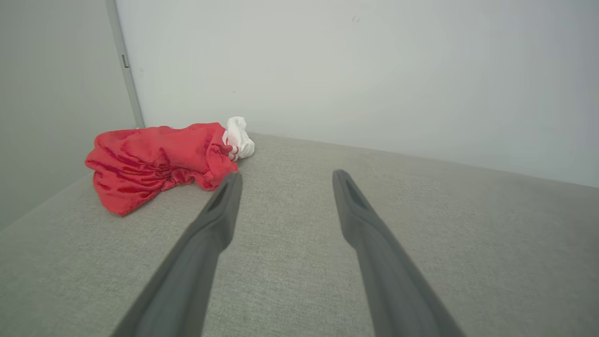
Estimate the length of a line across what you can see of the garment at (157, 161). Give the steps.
Physical size ≈ 16.7 cm
Edges: (93, 180), (223, 142)
Size in the image = √((223 − 93)² + (180 − 142)²) = 135 px
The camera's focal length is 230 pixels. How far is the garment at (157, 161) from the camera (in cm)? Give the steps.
Depth = focal length × physical size / size in the image = 230 × 16.7 / 135 = 28.5 cm
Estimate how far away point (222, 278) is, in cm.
21.2
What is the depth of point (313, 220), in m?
0.278
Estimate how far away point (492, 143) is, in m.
0.615
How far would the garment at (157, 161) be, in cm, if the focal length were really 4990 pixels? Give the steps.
Depth = focal length × physical size / size in the image = 4990 × 16.7 / 135 = 617.3 cm
